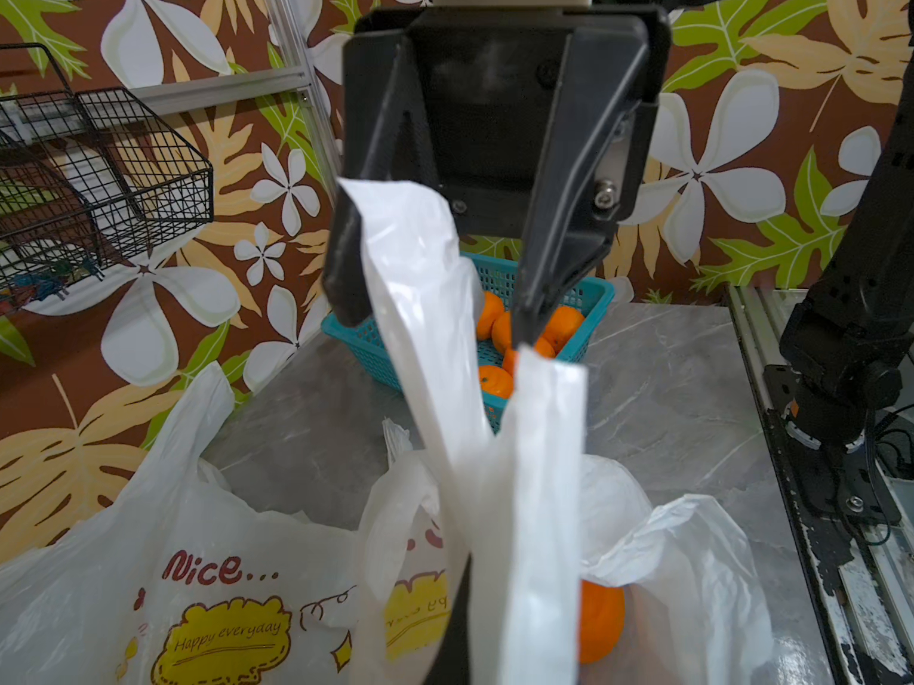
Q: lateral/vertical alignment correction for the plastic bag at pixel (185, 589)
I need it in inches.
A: Needs 10.9 in left and 10.7 in down to point at the plastic bag at pixel (185, 589).
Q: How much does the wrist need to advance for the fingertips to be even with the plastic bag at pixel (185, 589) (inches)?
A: Approx. 6.2 in.
